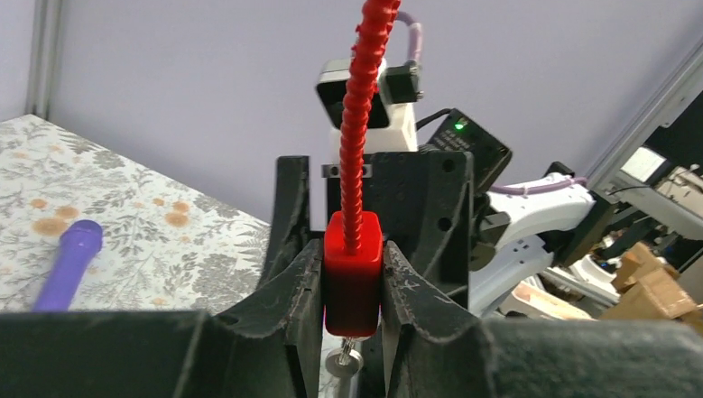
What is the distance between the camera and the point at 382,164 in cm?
23.8

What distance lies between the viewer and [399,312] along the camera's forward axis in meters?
0.084

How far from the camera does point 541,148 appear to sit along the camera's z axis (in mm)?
734

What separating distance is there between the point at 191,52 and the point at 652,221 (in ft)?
4.424

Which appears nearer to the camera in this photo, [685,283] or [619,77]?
[619,77]

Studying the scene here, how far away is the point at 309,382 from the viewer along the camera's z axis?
0.091 metres

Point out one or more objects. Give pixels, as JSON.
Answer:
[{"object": "cable shackle", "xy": [363, 97]}]

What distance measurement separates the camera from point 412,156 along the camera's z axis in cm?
22.9

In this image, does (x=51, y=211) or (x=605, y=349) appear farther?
(x=51, y=211)

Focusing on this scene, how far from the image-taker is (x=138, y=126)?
2.582ft

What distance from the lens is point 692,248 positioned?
4.065 metres

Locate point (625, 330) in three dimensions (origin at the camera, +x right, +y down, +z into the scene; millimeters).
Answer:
(24, 11, 33)

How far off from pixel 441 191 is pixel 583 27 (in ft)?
2.036

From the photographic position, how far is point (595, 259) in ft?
4.326

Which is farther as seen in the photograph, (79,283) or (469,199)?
(79,283)

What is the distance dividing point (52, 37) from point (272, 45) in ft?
1.337

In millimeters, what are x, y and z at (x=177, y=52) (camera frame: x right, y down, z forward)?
(-322, -271, 719)

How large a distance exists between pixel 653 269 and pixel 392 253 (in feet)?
11.953
